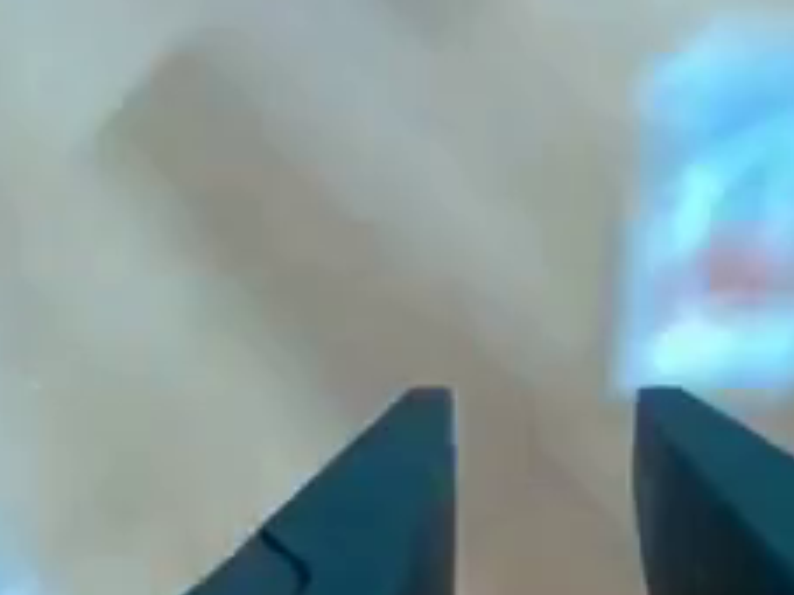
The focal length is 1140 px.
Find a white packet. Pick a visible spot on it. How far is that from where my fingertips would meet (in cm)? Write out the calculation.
Where the fingertips would meet: pixel (557, 432), depth ≈ 10.9 cm
White packet: pixel (753, 99), depth ≈ 21.5 cm
Ahead = object depth - fingertip depth = 21.5 - 10.9 = 10.6 cm
Right of the fingertips ≈ 4.7 cm
Down from the fingertips ≈ -4.5 cm
Distance = √(ahead² + right² + down²) = √(10.6² + 4.7² + (-4.5)²) = 12.4 cm
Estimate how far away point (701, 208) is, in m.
0.22
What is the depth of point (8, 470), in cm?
26.4
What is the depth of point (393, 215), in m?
0.24
